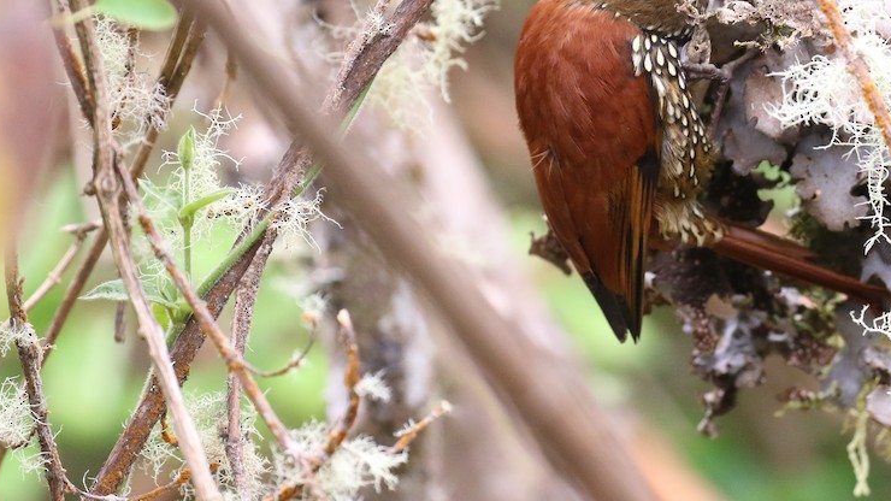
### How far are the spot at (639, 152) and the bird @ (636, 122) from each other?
I get 0.3 in.

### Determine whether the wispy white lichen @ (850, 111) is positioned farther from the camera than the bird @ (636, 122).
No.

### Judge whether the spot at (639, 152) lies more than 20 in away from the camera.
No.

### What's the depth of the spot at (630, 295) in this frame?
About 16.4 in from the camera.

